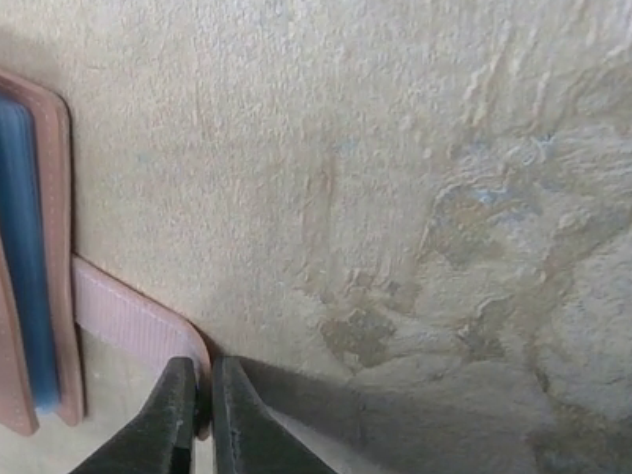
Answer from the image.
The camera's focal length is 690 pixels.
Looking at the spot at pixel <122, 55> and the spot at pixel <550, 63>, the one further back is the spot at pixel <122, 55>.
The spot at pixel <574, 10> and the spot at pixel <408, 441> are 0.08 metres apart.
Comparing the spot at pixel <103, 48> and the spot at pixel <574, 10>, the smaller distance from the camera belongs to the spot at pixel <574, 10>.
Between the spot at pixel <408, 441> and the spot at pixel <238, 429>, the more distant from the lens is the spot at pixel <408, 441>.
